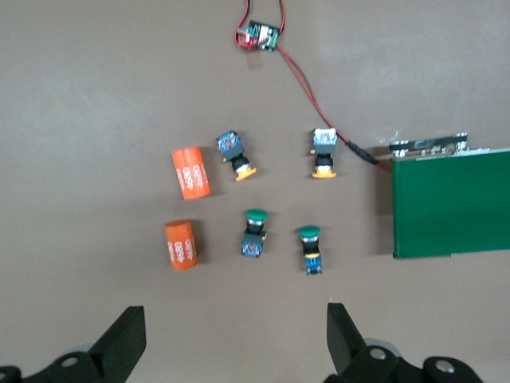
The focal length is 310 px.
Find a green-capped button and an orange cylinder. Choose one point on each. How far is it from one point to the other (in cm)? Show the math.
Green-capped button: pixel (307, 231), depth ≈ 51.9 cm
Orange cylinder: pixel (188, 161), depth ≈ 49.5 cm
Difference in the image plane ≈ 22.6 cm
Depth difference = 51.9 − 49.5 = 2.4 cm
Total distance = √(difference in the image plane² + depth difference²) = √(22.6² + 2.4²) = 22.7 cm
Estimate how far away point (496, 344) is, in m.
0.565
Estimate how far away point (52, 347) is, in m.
0.633
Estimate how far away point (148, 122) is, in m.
0.528
